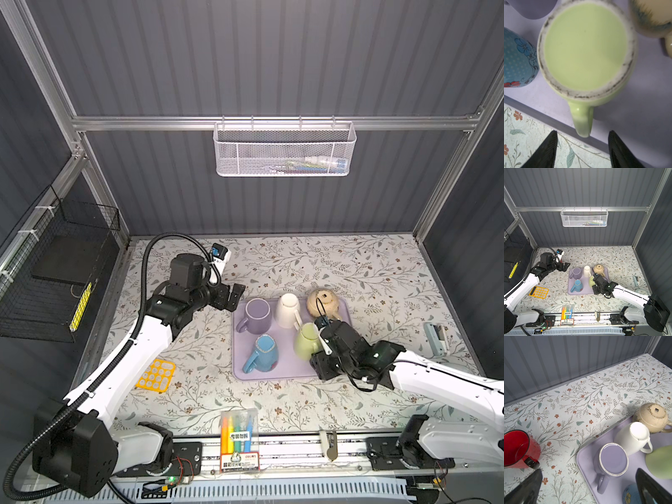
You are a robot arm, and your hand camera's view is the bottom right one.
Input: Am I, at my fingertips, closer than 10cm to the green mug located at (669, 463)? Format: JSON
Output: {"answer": false}
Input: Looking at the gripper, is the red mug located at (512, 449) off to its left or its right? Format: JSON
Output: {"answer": "left"}
